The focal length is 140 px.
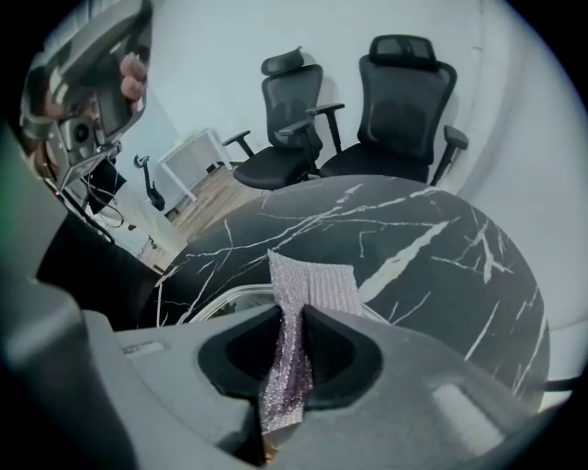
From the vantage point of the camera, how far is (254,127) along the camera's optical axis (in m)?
1.247

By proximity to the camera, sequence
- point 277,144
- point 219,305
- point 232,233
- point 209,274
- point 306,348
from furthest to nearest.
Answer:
point 277,144, point 232,233, point 209,274, point 219,305, point 306,348

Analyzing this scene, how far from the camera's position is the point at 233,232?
0.725ft

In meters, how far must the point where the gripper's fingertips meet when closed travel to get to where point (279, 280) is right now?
0.018

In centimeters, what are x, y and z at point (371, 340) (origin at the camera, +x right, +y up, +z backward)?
(3.6, -4.9, -5.1)

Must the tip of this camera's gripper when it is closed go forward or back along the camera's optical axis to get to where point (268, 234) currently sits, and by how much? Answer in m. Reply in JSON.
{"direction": "forward", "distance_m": 0.096}

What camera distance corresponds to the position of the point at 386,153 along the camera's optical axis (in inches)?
26.93

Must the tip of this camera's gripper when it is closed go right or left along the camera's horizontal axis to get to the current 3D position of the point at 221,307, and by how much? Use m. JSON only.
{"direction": "left", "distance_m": 0.087}

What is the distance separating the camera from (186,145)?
1418 mm

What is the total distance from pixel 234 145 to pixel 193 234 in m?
1.349

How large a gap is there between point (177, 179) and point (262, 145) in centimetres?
123.0

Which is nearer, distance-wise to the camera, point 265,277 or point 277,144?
point 265,277

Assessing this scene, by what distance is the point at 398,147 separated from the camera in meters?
0.620

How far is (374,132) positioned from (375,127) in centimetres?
3.5

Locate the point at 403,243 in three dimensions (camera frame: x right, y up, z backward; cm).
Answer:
(13.7, -1.0, -14.8)

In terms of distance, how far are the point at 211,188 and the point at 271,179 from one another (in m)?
1.613

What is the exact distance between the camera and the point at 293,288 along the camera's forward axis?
109mm

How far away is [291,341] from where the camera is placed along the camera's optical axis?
0.285ft

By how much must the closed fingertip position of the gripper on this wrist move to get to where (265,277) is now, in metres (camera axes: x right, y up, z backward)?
(-0.030, 0.001, -0.059)

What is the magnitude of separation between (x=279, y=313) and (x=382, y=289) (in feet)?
0.361

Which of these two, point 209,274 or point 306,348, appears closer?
point 306,348

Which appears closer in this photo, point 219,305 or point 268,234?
point 219,305

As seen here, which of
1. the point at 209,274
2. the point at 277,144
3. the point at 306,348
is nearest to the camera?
the point at 306,348

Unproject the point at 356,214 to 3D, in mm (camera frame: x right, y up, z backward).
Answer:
(88, 31, -188)

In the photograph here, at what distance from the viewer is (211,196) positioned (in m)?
1.705

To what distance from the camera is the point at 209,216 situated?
1475mm

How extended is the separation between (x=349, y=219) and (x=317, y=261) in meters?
0.076
